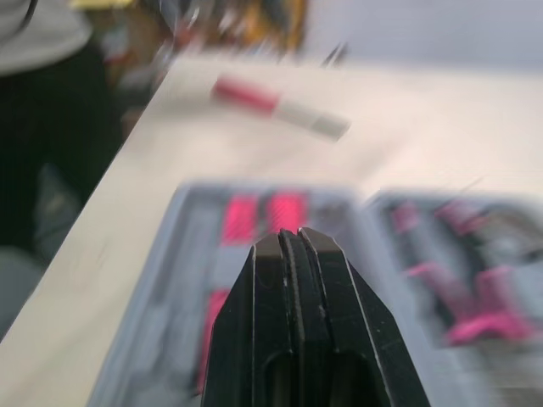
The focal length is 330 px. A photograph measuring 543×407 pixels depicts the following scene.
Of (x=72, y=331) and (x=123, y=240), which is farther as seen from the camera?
(x=123, y=240)

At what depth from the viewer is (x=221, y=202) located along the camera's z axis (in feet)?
0.695

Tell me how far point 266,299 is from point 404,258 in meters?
0.129

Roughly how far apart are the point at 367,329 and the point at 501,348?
116 mm

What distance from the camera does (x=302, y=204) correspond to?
20.2 centimetres

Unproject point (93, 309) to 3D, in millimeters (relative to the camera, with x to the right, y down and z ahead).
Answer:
(-84, 50, 155)

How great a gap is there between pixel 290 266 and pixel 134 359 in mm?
91

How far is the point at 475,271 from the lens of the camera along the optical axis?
0.172 m

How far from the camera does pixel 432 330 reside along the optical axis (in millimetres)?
139

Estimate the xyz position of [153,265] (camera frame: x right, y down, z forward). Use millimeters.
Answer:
(-61, 32, 171)

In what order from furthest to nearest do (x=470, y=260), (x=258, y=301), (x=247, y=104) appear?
(x=247, y=104) → (x=470, y=260) → (x=258, y=301)

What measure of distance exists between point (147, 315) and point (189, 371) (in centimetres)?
3.1

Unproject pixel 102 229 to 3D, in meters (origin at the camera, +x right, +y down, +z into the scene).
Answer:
(-0.103, 0.016, 0.200)

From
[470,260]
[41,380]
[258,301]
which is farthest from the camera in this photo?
[470,260]

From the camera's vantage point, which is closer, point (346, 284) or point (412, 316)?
point (346, 284)

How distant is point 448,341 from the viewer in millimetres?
138

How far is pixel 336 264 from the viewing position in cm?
7.2

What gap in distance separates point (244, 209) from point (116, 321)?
0.087m

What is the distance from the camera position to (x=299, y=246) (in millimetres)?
79

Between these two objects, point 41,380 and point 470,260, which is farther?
point 470,260

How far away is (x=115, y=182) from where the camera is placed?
0.778 feet

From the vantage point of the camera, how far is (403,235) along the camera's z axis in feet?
0.615

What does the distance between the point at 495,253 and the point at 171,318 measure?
176 millimetres
